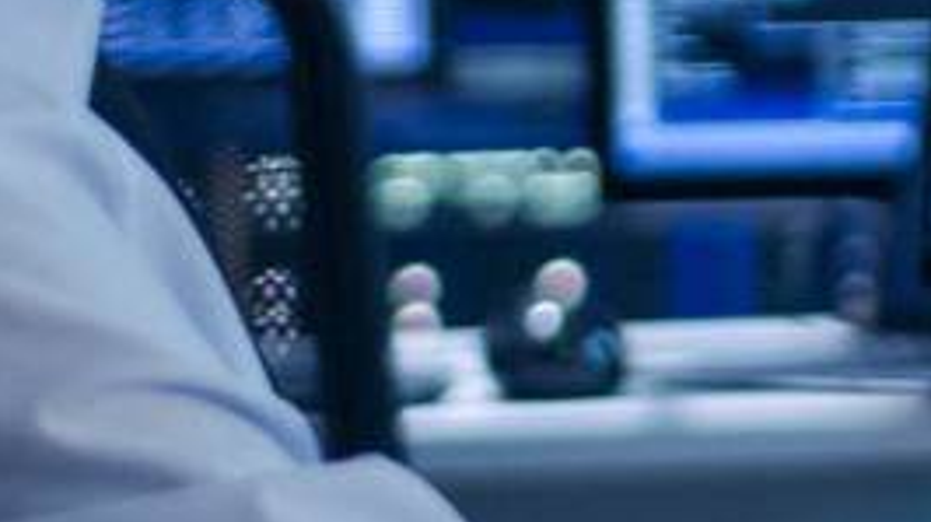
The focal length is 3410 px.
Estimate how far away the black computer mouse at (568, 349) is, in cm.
208.2
